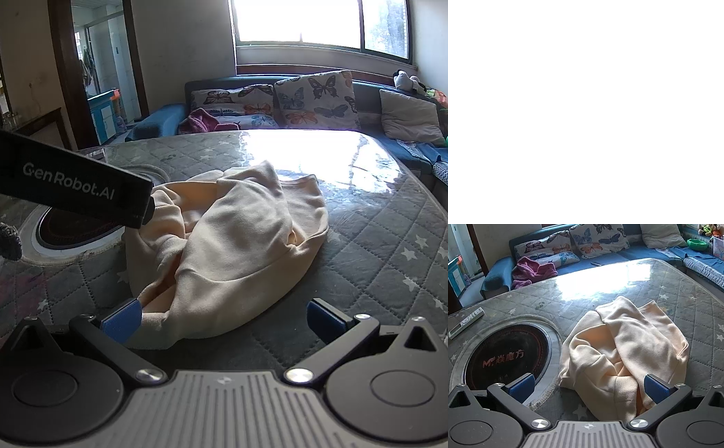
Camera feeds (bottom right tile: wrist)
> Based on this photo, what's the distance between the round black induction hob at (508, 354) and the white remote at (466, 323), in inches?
9.9 inches
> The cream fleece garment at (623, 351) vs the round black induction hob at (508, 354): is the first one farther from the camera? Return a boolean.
False
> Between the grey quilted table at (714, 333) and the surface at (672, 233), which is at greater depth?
The surface at (672, 233)
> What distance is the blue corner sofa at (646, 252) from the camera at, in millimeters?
1586 millimeters
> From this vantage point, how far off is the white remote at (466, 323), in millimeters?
456 millimeters
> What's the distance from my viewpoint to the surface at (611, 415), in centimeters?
20.6 centimeters
